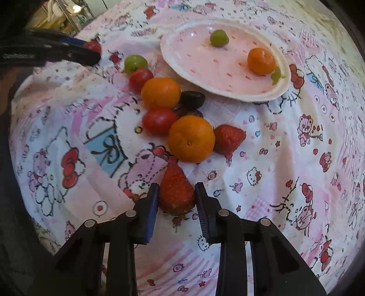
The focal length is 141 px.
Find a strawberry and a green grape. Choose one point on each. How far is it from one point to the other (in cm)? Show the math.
Strawberry: pixel (176, 191), depth ≈ 10.1 cm
Green grape: pixel (135, 64), depth ≈ 15.0 cm
Offset in the image plane ≈ 15.1 cm
Depth offset = 15.0 − 10.1 = 4.9 cm
Straight-line distance = √(offset in the image plane² + depth offset²) = √(15.1² + 4.9²) = 15.9 cm
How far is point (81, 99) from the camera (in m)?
0.145
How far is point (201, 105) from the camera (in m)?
0.145
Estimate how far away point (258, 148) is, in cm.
13.5
